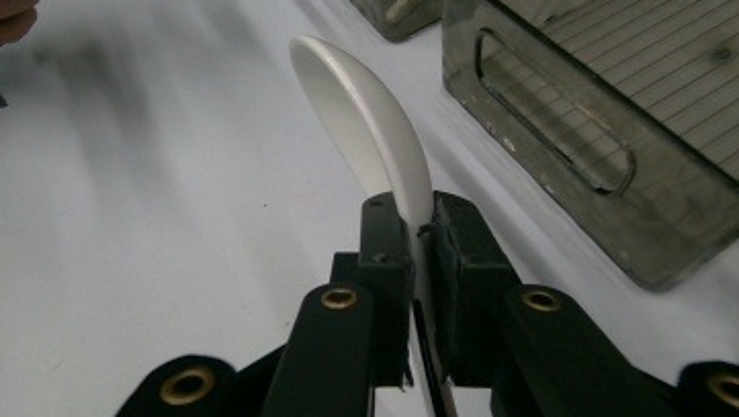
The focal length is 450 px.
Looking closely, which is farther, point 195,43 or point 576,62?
point 195,43

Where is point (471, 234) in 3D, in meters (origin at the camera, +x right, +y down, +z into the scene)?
(0.019, 0.005, 0.083)

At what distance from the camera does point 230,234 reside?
223mm

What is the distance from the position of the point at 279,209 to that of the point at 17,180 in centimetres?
17.0

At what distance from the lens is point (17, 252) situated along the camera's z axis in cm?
23.8

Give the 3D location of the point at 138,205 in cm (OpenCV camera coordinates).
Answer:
(-12.6, -0.2, 24.1)

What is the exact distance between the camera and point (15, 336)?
0.21 meters

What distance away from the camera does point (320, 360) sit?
0.06 m

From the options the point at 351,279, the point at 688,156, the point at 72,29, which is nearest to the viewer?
the point at 351,279

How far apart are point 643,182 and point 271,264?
156mm

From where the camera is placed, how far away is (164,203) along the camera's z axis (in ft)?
0.78

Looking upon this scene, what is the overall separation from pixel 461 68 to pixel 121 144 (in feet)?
0.67

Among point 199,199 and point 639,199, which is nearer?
point 639,199

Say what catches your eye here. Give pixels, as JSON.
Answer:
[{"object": "white spoon", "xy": [363, 123]}]

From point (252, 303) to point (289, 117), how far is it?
0.358 feet

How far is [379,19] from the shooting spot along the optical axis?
0.861ft

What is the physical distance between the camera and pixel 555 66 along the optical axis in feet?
0.50

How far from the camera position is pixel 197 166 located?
9.75 inches
